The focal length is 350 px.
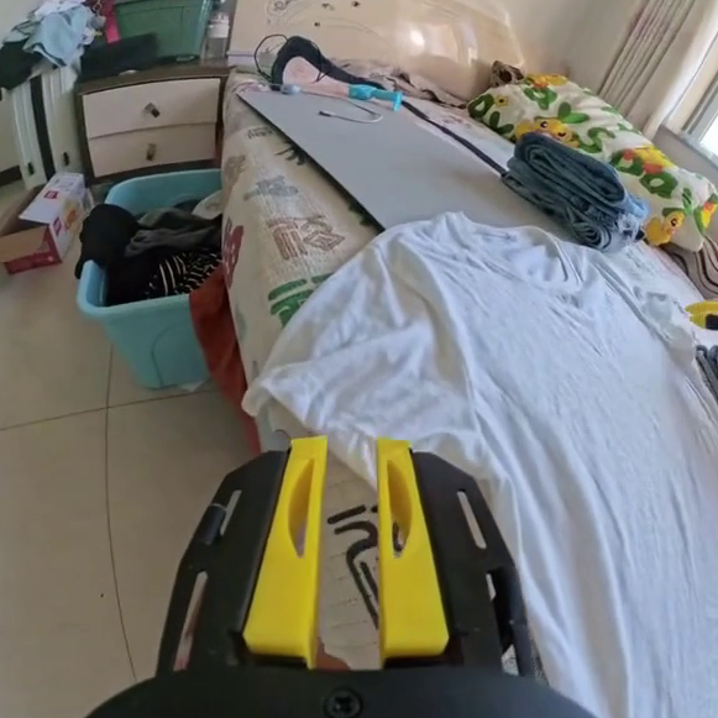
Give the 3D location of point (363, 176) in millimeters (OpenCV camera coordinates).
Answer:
(7, -247, 442)

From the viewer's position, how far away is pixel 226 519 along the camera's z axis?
7.9 centimetres

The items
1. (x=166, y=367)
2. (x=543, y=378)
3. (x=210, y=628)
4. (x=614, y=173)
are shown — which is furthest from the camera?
(x=166, y=367)

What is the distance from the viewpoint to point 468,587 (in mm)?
62

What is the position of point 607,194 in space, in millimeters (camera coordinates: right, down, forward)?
(414, -300, 478)

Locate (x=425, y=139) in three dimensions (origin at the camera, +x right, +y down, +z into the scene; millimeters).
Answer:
(153, -518, 731)

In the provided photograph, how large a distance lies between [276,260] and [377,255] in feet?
0.302

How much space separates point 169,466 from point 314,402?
51.5cm

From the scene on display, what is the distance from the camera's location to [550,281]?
383 mm

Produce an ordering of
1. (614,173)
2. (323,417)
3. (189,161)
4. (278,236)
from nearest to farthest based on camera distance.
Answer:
(323,417)
(278,236)
(614,173)
(189,161)

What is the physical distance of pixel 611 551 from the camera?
0.170 m

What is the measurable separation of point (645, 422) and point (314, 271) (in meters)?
0.353

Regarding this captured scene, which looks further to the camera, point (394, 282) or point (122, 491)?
point (122, 491)

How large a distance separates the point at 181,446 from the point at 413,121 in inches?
39.31

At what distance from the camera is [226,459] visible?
60.7cm

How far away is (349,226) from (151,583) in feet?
1.977

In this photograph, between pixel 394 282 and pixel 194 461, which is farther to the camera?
pixel 194 461

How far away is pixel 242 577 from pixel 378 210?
0.378 meters

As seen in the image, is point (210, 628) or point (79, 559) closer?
point (210, 628)

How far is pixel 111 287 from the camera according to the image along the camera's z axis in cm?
55.5

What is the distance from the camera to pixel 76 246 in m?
0.901

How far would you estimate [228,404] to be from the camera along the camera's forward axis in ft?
2.231

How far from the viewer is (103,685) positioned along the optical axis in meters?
0.288
